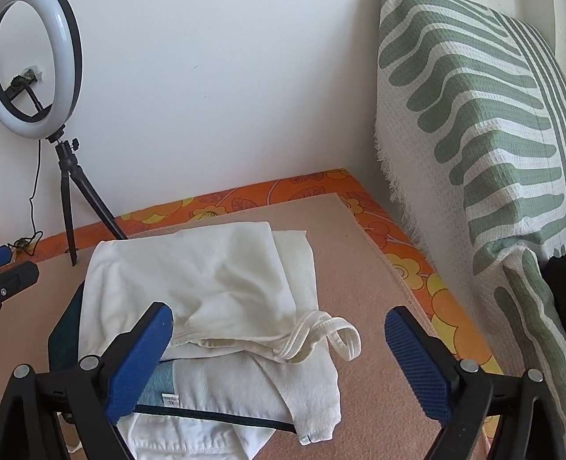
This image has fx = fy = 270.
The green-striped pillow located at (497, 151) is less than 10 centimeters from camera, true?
No.
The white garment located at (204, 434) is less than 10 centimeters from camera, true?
No.
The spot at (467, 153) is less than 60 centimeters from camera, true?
Yes.
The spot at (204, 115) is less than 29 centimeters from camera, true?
No.
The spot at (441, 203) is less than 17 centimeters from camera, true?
No.
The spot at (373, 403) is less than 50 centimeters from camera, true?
Yes.
